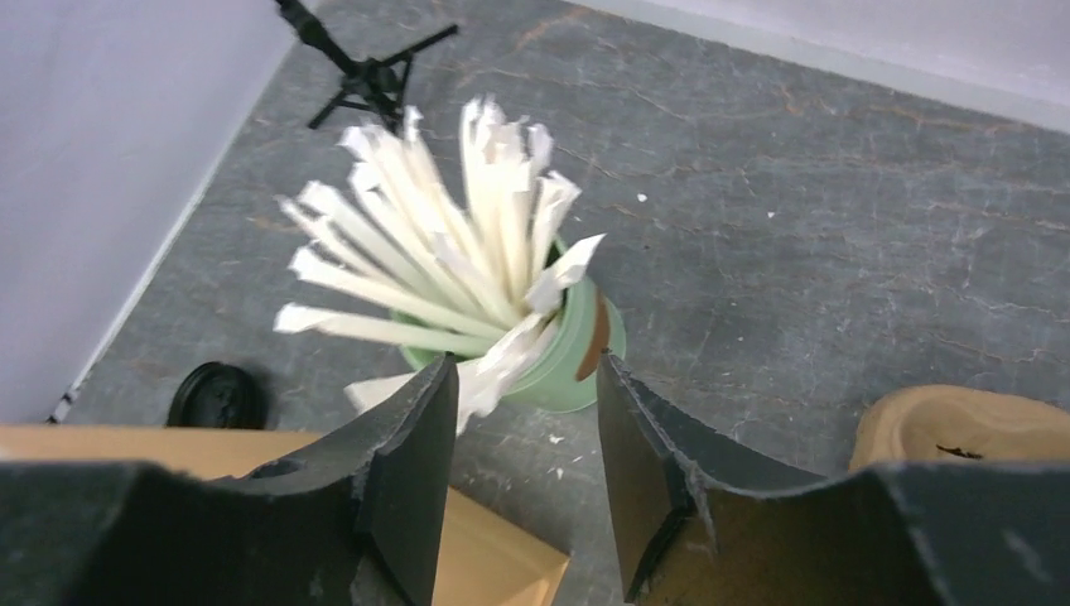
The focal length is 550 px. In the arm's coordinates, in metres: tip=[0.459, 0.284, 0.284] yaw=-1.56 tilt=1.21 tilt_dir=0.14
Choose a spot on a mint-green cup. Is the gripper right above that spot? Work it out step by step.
Mint-green cup: pixel (555, 384)
Where the gripper would land: (644, 433)
Offset right in the picture ~ -0.038 m
Offset up in the picture ~ 0.021 m
Picture right, in the arm's axes = (cos(yaw), sin(yaw)) = (cos(-1.56), sin(-1.56)) = (0.011, -1.000)
Picture up, in the arm's axes = (-sin(yaw), cos(yaw)) = (1.000, 0.011)
Move = offset right * picture right + offset up * picture up = -0.038 * (0.011, -1.000) + 0.021 * (1.000, 0.011) = (0.021, 0.038) m
Goal = tip + move = (0.459, 0.284) + (0.021, 0.038) = (0.480, 0.322) m
Distance to move = sqrt(0.021**2 + 0.038**2) = 0.043 m
Lined up (within 0.02 m)? 0.043 >= 0.02, so no
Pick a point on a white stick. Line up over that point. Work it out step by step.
White stick: pixel (313, 270)
Where the gripper would land: (644, 433)
Offset right in the picture ~ -0.125 m
Offset up in the picture ~ 0.063 m
Picture right, in the arm's axes = (cos(yaw), sin(yaw)) = (cos(-1.56), sin(-1.56)) = (0.011, -1.000)
Picture up, in the arm's axes = (-sin(yaw), cos(yaw)) = (1.000, 0.011)
Move = offset right * picture right + offset up * picture up = -0.125 * (0.011, -1.000) + 0.063 * (1.000, 0.011) = (0.062, 0.126) m
Goal = tip + move = (0.459, 0.284) + (0.062, 0.126) = (0.521, 0.410) m
Distance to move = sqrt(0.062**2 + 0.126**2) = 0.140 m
Lined up before moving (within 0.02 m)? 0.140 >= 0.02, so no
